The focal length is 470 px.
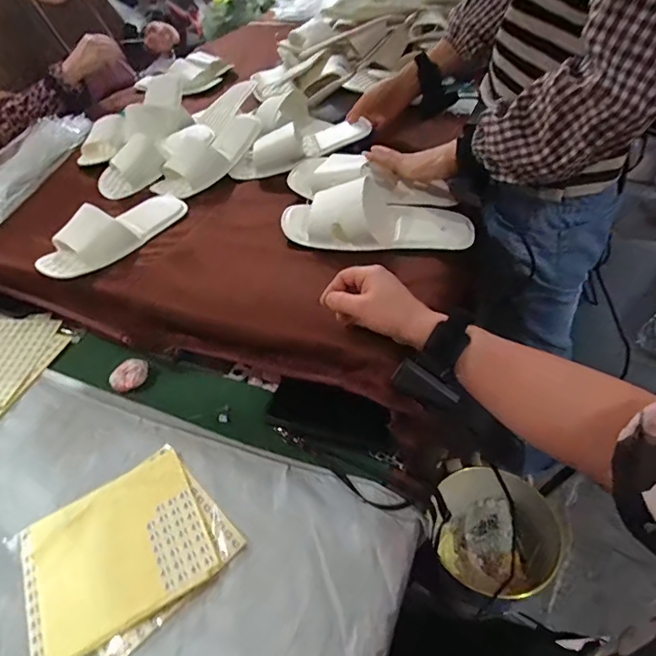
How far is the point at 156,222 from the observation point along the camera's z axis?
766mm

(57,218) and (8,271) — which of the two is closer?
(8,271)

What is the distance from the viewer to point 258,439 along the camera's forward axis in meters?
0.576

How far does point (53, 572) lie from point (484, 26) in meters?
0.951

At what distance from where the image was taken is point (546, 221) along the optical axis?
2.143 ft

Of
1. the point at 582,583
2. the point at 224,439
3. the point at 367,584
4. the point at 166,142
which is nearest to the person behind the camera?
the point at 367,584

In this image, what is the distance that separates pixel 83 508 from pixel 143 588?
12.8cm

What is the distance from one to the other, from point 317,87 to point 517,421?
85.5 centimetres

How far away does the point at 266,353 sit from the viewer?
590 mm

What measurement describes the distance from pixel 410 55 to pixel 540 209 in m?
0.644

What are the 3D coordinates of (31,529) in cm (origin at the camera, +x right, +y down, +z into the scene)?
(-33.1, 22.5, 52.6)

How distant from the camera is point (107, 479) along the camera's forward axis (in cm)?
57.8

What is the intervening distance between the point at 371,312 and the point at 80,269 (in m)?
0.430

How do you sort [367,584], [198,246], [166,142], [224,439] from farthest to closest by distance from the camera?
[166,142]
[198,246]
[224,439]
[367,584]

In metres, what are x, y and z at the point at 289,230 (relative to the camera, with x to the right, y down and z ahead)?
(-0.057, -0.143, 0.692)

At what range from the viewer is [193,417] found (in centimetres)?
61.0

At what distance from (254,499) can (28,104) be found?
44.23 inches

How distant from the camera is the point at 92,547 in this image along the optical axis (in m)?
0.500

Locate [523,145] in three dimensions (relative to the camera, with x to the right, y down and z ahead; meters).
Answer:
(0.218, -0.203, 0.525)

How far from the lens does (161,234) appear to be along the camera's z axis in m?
0.754

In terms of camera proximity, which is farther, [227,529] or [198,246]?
[198,246]

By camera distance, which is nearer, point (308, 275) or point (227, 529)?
point (227, 529)

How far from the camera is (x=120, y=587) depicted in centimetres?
47.1
